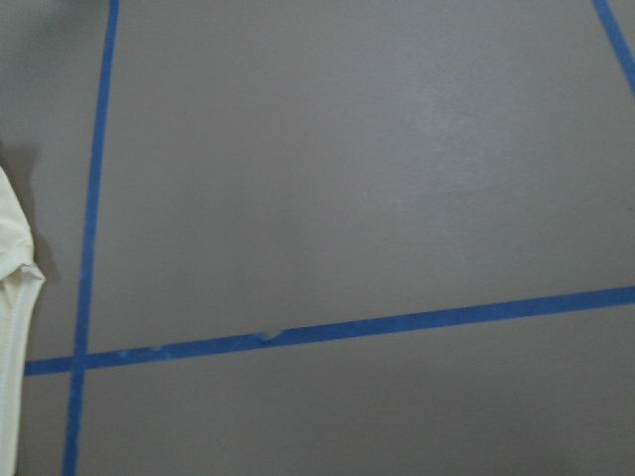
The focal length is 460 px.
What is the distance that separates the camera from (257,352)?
28.3 cm

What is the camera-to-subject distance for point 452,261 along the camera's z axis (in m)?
0.285

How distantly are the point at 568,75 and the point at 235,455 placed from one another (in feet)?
1.084

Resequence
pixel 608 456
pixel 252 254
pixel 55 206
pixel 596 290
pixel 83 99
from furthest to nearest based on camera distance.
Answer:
pixel 83 99 > pixel 55 206 > pixel 252 254 > pixel 596 290 > pixel 608 456

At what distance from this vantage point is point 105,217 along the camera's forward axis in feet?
1.118

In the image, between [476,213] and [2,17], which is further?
[2,17]

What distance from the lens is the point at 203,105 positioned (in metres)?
0.365

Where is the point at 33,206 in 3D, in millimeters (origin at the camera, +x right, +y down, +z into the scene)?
(-222, -23, 356)

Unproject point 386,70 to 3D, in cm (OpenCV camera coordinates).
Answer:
(5.1, -12.6, 34.8)

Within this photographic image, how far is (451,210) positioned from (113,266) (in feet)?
0.772

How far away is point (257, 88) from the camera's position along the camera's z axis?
362 mm

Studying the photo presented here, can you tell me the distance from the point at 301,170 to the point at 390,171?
0.207 feet

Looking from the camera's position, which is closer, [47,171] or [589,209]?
[589,209]

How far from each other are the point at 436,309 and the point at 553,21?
9.35 inches

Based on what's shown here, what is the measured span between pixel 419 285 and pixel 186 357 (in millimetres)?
153

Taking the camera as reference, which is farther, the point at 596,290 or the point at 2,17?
the point at 2,17

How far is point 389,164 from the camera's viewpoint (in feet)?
1.041

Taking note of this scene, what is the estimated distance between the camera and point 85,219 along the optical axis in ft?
1.126

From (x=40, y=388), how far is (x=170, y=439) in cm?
10.0

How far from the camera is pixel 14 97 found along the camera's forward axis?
405mm

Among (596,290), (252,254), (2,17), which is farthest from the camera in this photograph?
(2,17)

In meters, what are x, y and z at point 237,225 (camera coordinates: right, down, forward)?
(-0.056, -0.008, 0.319)

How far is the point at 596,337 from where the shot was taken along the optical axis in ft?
0.839
